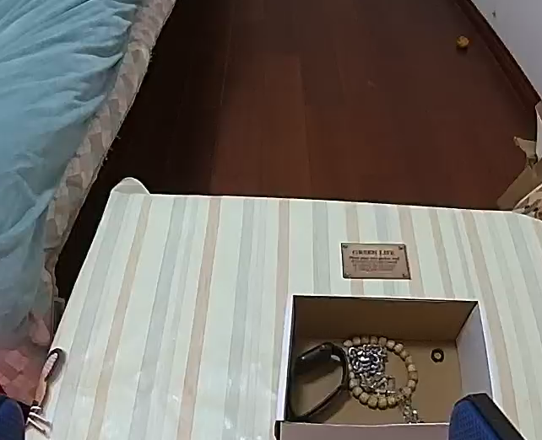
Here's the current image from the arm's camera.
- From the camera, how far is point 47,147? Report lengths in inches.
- Estimated at 22.8 in.
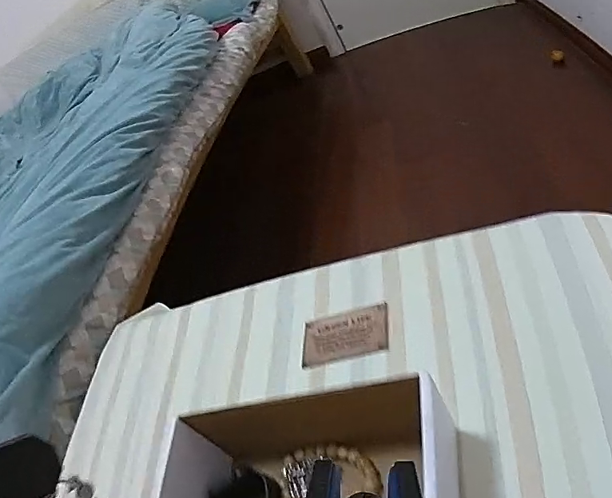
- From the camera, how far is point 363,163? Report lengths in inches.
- Estimated at 57.5 in.
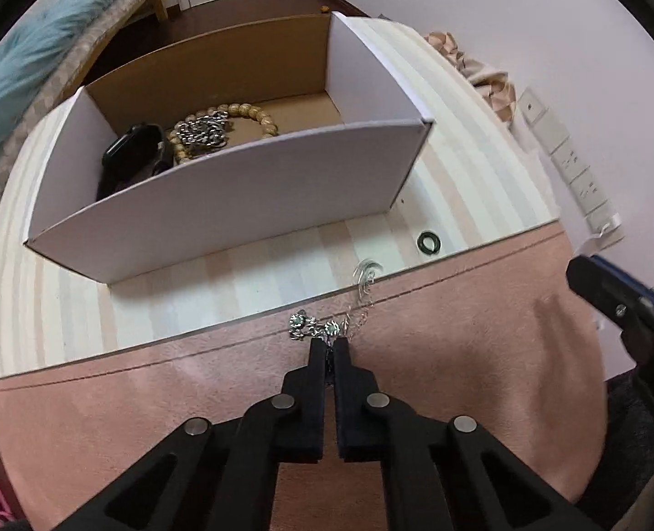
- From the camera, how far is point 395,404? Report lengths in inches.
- Estimated at 3.0 in.
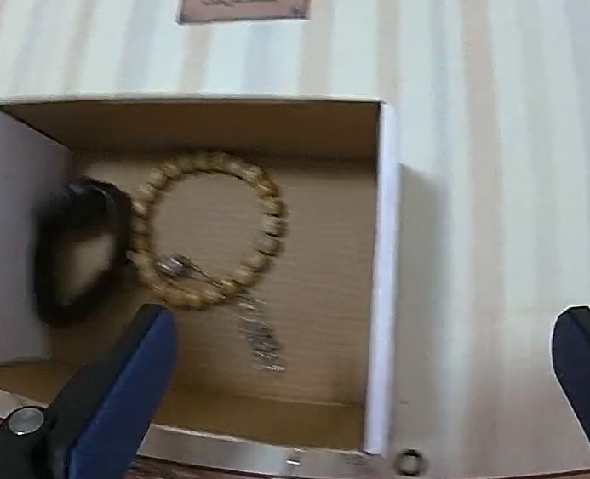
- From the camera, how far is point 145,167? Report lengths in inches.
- Estimated at 10.1 in.
